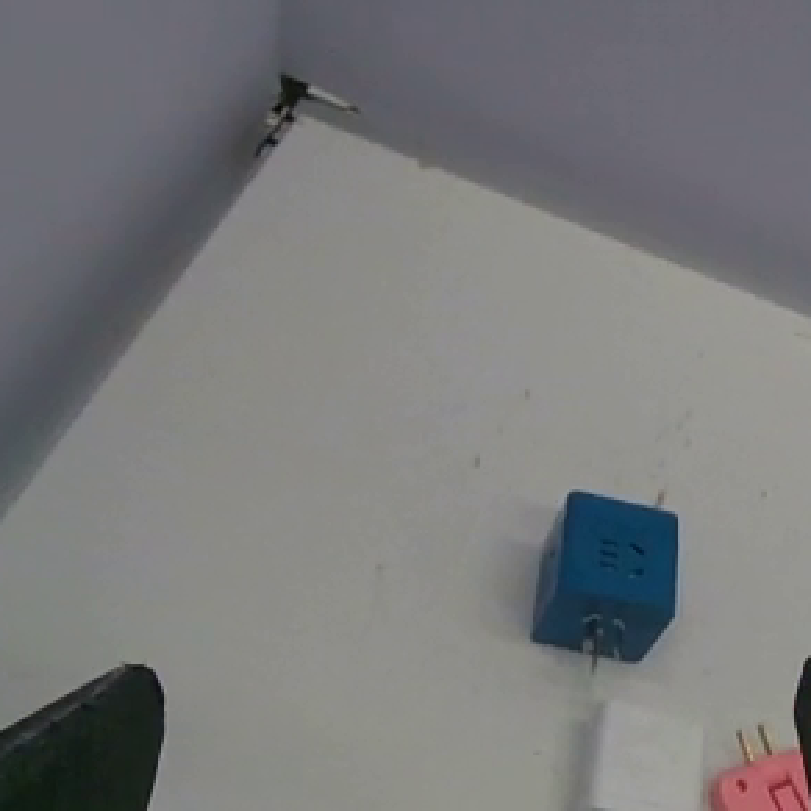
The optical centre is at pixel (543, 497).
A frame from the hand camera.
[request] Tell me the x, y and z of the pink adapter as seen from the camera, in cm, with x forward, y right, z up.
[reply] (52.1, 10.6, -14.9)
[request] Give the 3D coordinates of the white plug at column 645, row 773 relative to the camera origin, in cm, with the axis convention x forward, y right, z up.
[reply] (49.9, 4.7, -12.7)
